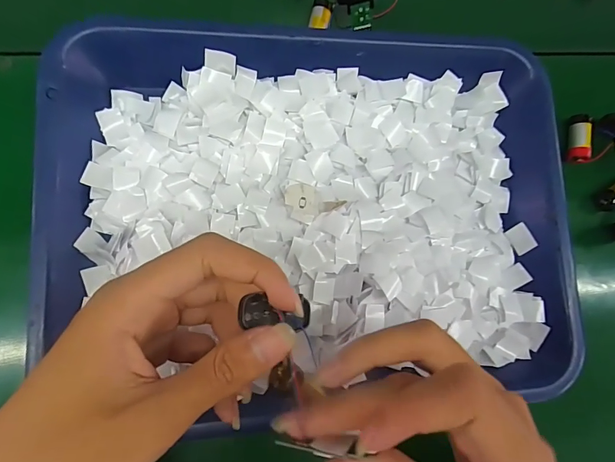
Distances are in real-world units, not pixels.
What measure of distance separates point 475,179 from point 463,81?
76 millimetres

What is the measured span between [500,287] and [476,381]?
0.158 m

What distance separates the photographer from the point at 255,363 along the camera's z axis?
0.154 m

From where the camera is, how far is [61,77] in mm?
231

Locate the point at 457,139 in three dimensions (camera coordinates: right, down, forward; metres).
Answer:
(0.111, -0.068, 0.278)

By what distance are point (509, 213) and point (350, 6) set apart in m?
0.189

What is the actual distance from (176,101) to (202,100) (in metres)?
0.021

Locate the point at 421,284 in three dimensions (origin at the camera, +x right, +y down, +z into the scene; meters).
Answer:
(0.077, 0.036, 0.249)

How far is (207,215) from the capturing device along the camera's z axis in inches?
9.68

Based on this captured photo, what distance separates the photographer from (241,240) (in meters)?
0.246

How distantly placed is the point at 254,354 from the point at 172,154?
150 mm

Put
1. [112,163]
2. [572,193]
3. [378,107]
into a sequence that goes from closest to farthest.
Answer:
[112,163], [378,107], [572,193]

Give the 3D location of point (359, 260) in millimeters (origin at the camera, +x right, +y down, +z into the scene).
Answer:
(35, 20, 253)

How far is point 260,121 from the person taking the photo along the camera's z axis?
0.260 meters

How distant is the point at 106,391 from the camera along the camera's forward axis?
0.457 feet

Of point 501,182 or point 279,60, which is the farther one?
point 501,182

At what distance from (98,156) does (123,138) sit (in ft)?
0.064

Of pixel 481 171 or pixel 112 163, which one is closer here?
pixel 112 163

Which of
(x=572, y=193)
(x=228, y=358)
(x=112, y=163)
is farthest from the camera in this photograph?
(x=572, y=193)

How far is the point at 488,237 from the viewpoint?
0.900 feet

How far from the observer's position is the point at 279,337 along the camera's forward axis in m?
0.154

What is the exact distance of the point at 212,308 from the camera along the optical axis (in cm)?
19.5

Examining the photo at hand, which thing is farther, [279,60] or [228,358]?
[279,60]
